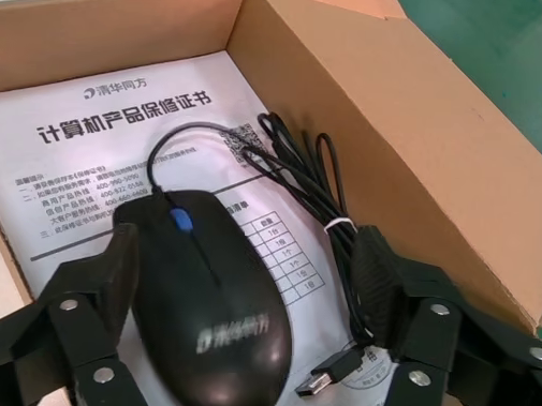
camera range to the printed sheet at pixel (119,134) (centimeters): 24
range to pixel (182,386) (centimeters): 17
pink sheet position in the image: Pink sheet not found.
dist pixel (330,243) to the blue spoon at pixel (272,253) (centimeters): Not visible.
